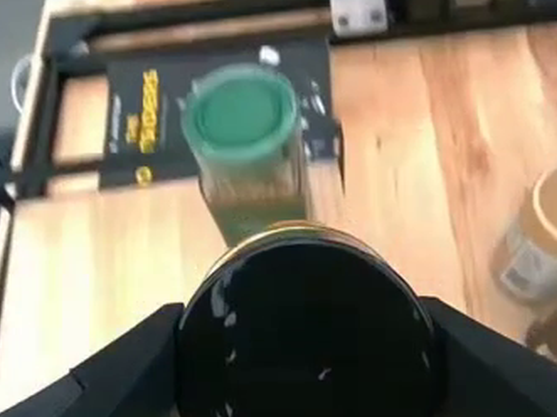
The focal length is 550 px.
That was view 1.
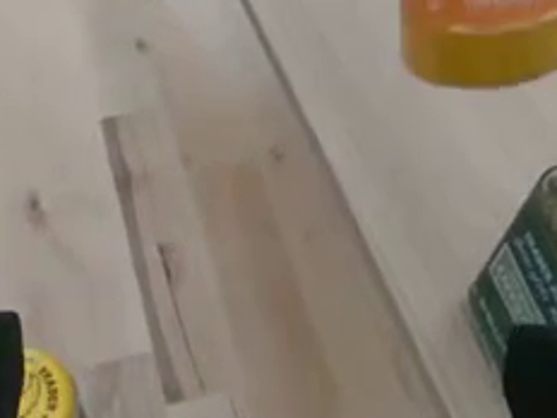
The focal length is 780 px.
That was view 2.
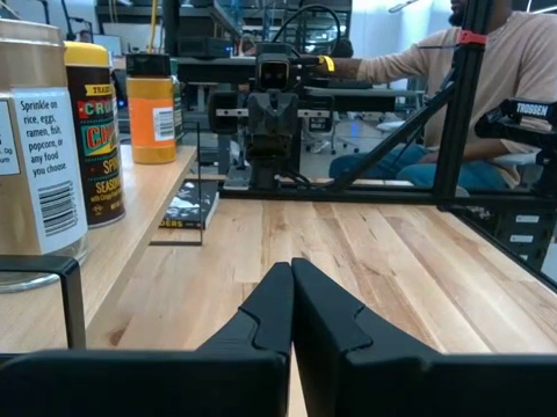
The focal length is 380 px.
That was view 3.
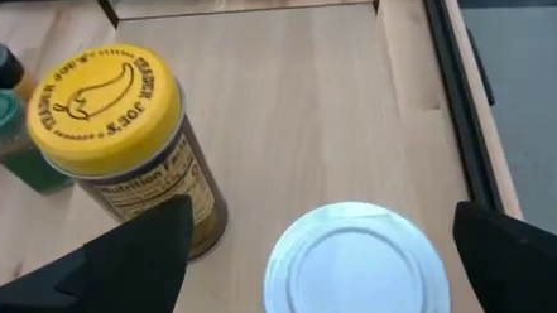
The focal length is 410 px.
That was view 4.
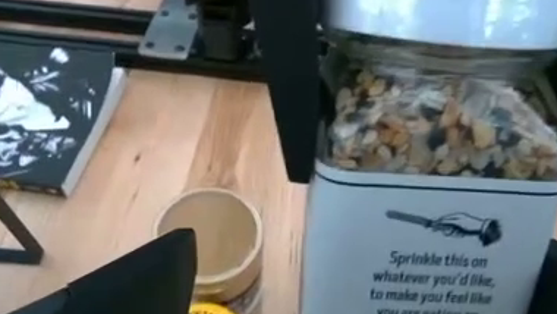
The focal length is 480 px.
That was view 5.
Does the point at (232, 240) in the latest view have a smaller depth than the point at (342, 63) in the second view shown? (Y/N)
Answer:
Y
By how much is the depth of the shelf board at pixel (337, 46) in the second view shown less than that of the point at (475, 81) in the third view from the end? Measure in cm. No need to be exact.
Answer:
42 cm
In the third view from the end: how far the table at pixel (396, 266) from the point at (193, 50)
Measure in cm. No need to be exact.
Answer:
Approximately 82 cm
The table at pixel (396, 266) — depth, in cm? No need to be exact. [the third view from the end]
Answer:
Approximately 53 cm
